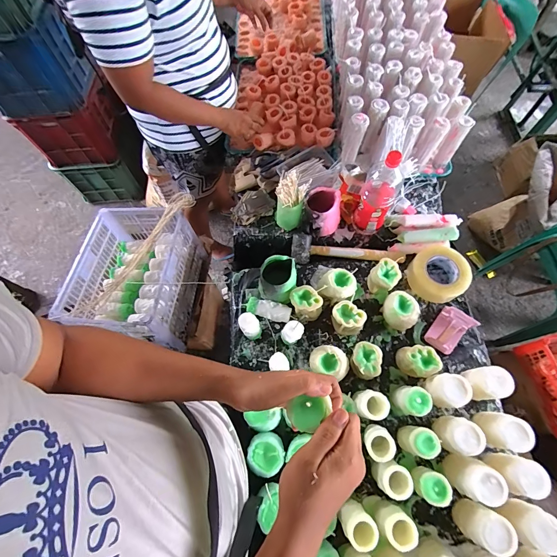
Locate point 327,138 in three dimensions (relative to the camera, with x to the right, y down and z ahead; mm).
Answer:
(140, -404, 904)

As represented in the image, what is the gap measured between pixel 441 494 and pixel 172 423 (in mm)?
475

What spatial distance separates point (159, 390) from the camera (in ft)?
1.283

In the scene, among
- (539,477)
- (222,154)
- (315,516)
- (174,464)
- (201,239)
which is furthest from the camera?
(201,239)

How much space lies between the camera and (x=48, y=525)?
21.5 centimetres

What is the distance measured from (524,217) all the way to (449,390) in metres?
1.175

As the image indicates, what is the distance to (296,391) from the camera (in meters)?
0.356

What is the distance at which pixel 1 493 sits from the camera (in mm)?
195

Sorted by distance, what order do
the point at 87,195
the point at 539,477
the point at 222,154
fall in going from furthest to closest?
the point at 87,195 → the point at 222,154 → the point at 539,477

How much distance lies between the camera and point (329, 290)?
27.80 inches

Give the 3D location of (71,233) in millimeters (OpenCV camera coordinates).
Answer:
(-1081, -236, 1638)

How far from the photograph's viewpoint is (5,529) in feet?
0.633

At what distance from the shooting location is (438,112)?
0.822 m

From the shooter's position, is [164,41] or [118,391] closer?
[118,391]

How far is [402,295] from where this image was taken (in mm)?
703

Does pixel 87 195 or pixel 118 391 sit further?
pixel 87 195

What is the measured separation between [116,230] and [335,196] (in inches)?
29.35

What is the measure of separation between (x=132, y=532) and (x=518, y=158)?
6.852 feet

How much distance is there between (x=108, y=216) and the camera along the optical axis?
3.278 feet

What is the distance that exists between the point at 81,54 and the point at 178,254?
0.537m

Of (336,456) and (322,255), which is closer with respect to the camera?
(336,456)

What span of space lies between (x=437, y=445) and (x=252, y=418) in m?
0.342

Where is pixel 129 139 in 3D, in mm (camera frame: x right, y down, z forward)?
(-619, -580, 1305)
